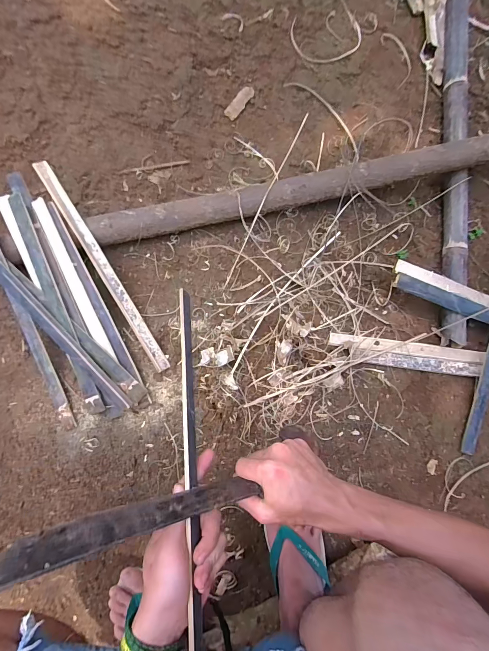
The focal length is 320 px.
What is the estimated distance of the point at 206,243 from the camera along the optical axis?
698 millimetres

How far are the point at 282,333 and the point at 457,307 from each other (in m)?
0.36

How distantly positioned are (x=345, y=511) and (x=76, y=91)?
95.9cm

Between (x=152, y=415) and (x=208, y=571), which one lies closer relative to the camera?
(x=208, y=571)

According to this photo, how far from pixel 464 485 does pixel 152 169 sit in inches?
36.61

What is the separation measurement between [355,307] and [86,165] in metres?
0.66

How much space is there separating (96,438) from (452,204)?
34.86 inches

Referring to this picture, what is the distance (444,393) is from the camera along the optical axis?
0.65 metres

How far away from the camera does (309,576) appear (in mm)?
488

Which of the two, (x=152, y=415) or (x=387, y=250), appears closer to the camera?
(x=152, y=415)

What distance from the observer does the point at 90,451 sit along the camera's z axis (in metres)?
0.60

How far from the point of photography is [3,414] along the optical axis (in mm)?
626

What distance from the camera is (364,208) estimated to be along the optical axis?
2.378ft

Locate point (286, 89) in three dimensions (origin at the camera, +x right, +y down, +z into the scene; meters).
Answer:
(0.097, -0.526, 0.773)

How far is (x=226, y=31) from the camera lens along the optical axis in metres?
0.78

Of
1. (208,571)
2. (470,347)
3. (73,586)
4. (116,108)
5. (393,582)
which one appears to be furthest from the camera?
(116,108)

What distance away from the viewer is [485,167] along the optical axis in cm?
76.0

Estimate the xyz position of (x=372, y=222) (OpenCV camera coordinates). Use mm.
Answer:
(283, -220, 718)

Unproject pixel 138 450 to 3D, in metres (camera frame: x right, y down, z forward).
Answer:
(-0.204, 0.247, 0.598)

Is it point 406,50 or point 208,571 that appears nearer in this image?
point 208,571

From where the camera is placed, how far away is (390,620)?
17.1cm

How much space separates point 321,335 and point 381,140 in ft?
1.54

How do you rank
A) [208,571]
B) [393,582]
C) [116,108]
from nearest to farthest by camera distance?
[393,582]
[208,571]
[116,108]
